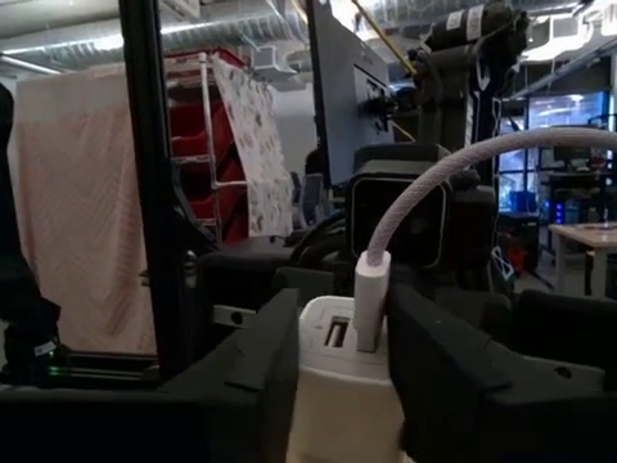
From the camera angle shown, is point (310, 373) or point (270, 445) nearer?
point (270, 445)

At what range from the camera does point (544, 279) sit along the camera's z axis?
3.68m

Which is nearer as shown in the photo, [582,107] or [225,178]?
[225,178]

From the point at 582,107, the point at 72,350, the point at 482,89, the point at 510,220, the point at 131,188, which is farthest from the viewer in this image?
the point at 582,107

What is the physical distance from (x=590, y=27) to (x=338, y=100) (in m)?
4.90

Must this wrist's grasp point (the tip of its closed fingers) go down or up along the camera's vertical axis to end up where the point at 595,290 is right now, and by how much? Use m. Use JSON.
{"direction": "down", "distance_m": 0.287}

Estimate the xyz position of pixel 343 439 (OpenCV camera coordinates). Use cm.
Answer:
(0.9, 5.3, 10.5)

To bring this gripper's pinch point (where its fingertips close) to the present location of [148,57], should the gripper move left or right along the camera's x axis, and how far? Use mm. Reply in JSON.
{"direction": "left", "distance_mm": 184}

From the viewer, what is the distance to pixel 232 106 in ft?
7.11

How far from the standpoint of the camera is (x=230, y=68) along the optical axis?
2225 millimetres

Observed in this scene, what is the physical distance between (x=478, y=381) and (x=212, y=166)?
2088 mm

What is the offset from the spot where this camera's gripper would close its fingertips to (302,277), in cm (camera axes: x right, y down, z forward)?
(-1.1, 0.1, 6.7)

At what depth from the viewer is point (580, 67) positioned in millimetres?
4790

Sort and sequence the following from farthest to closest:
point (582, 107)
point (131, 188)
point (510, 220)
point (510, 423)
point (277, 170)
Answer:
point (582, 107) → point (510, 220) → point (277, 170) → point (131, 188) → point (510, 423)

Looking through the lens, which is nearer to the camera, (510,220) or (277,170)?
(277,170)

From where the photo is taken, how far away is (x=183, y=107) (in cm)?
209.5

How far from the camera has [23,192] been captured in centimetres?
216.8

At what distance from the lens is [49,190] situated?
2.13m

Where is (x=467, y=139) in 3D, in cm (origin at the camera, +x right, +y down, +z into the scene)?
(12.4, -7.2, 32.8)

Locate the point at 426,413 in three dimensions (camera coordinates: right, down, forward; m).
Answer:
(0.022, 0.034, 0.079)

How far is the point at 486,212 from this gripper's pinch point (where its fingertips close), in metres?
0.11

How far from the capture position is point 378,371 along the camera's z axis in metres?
0.10

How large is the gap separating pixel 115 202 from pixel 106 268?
343mm

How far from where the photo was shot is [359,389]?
0.10 meters

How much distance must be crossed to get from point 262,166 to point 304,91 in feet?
7.30

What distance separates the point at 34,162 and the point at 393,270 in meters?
2.48

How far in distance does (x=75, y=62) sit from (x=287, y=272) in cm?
485.6
